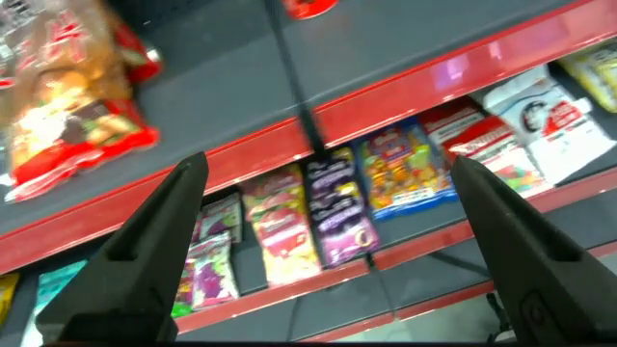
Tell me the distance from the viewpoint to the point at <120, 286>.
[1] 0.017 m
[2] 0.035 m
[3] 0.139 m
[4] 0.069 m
4
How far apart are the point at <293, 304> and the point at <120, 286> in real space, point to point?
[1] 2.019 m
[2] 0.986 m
2
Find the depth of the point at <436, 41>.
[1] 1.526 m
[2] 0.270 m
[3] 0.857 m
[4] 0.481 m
2
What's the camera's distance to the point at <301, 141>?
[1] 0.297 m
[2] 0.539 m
1
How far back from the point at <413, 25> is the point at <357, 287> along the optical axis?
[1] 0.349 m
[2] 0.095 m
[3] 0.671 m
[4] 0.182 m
3
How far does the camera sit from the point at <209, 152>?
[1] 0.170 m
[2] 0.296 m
2
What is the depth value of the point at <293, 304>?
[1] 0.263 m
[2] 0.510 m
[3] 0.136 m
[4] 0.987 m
4
